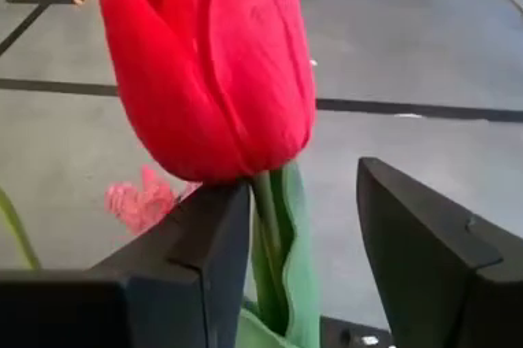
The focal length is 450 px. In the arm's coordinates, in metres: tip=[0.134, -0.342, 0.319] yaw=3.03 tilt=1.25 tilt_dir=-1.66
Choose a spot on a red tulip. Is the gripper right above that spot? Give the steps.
Red tulip: at (210, 56)
Going straight down, the gripper lands at: (299, 183)
Offset right in the image: about -0.016 m
Offset up in the image: about -0.001 m
Image right, in the arm's axes = (cos(yaw), sin(yaw)) = (cos(3.03), sin(3.03)) = (-0.994, 0.111)
Image up, in the arm's axes = (-sin(yaw), cos(yaw)) = (-0.111, -0.994)
Move = offset right * image right + offset up * image up = -0.016 * (-0.994, 0.111) + (-0.001) * (-0.111, -0.994) = (0.016, -0.001) m
New position = tip + move = (0.134, -0.342) + (0.016, -0.001) = (0.150, -0.343) m
Length of the move = sqrt(0.016^2 + (-0.001)^2) = 0.016 m
Lined up (within 0.02 m)? 0.016 < 0.02, so yes
